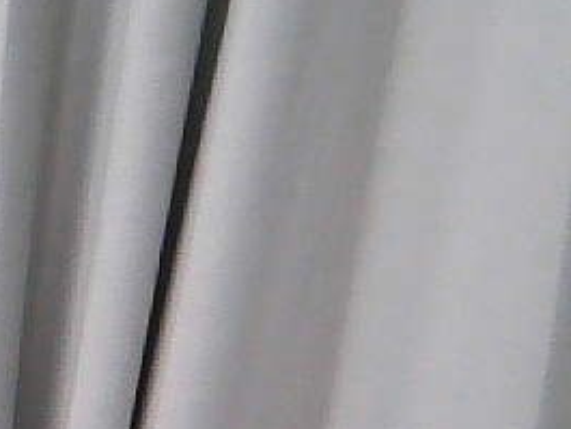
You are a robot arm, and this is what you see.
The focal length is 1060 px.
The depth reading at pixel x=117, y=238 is 60 centimetres.
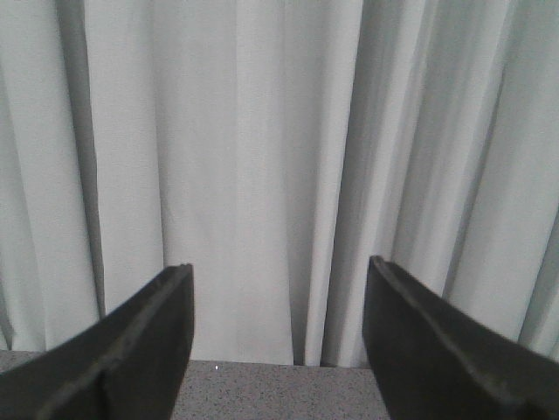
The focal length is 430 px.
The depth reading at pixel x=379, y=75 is 57 centimetres.
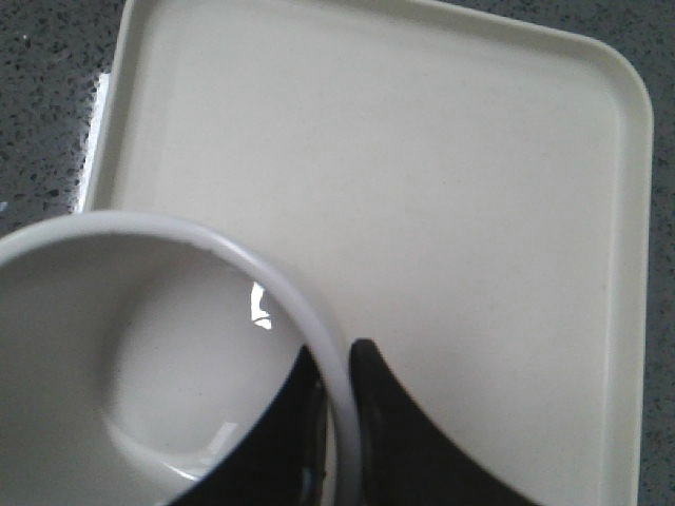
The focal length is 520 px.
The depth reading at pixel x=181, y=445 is 16 centimetres.
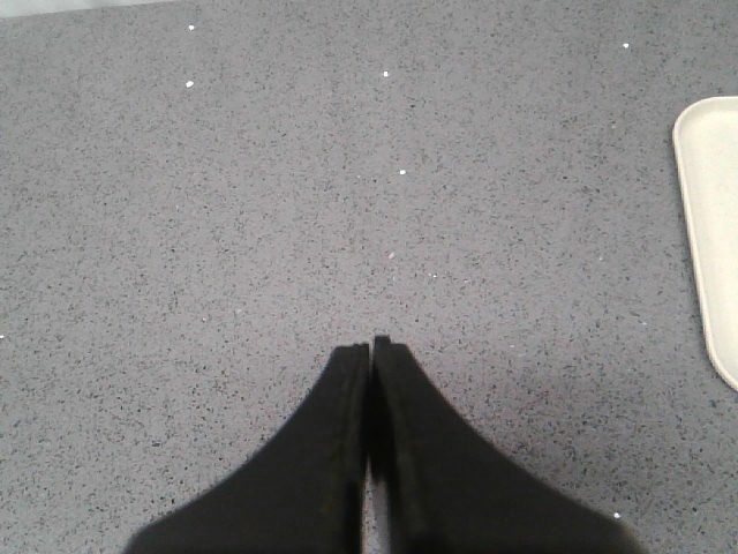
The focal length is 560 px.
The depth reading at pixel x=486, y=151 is 44 centimetres.
